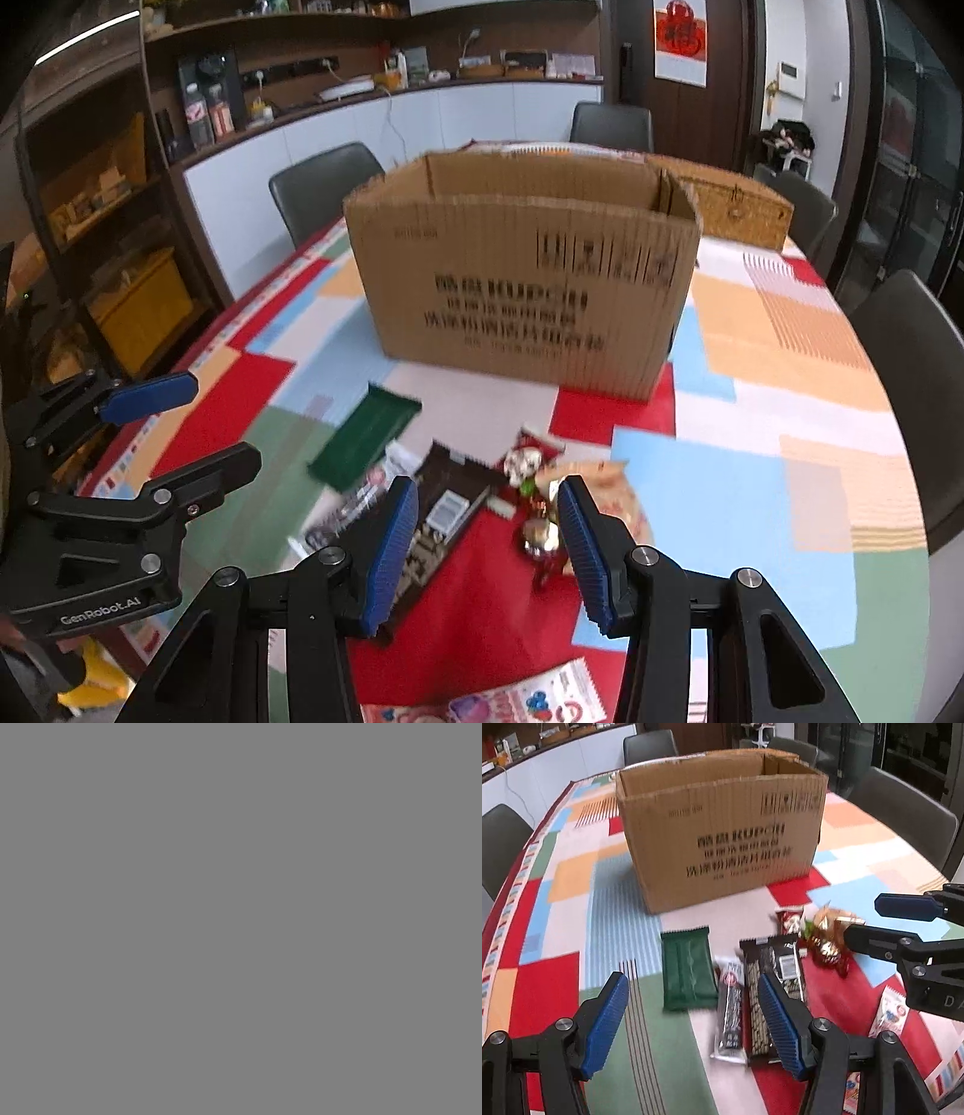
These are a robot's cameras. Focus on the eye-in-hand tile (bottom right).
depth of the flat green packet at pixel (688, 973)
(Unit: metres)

About 0.234 m

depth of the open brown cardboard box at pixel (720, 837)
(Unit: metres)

About 0.246 m

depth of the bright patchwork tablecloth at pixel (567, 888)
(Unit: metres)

About 0.341 m

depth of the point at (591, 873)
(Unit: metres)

About 0.365 m

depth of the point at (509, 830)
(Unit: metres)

About 0.617 m

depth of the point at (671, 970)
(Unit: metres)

About 0.237 m

